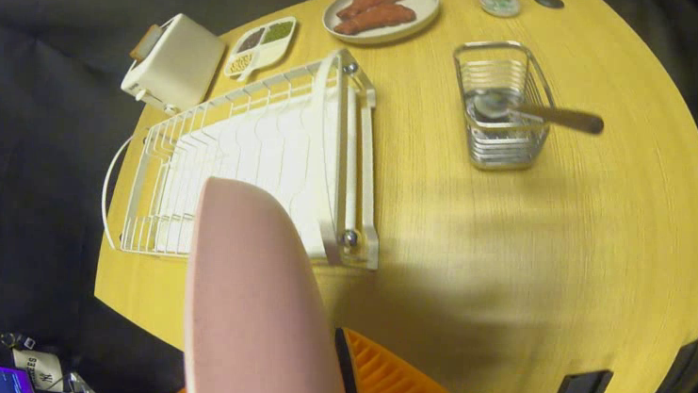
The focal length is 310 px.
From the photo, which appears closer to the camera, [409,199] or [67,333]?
[409,199]

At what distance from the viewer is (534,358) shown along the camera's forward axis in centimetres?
20.9

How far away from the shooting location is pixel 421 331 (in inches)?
10.61

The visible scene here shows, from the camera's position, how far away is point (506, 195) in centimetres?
27.9

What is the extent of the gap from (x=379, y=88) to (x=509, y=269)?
0.30 meters

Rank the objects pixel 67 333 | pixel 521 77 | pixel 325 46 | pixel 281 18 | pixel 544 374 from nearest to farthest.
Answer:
pixel 544 374 → pixel 521 77 → pixel 325 46 → pixel 281 18 → pixel 67 333

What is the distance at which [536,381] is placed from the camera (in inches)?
7.77

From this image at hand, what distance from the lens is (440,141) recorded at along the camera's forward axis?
1.086 feet

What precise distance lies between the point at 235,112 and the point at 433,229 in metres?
0.40

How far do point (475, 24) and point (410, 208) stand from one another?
1.092ft

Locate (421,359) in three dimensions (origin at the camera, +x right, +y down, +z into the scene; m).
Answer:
(0.076, 0.180, 0.257)

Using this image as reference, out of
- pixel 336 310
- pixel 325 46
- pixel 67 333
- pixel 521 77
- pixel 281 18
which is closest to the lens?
pixel 521 77

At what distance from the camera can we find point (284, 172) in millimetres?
396

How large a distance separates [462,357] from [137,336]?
1.21 metres

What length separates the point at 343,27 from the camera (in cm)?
43.6

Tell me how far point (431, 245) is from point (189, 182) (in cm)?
40.3

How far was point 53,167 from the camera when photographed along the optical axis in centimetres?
65.4

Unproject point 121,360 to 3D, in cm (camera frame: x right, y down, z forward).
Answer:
(-87.8, 73.6, 79.5)

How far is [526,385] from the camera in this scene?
0.20 metres

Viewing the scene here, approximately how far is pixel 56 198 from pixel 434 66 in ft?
3.70

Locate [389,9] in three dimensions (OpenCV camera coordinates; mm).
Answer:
(75, -346, 411)

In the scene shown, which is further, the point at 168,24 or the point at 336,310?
the point at 168,24

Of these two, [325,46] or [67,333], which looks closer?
[325,46]
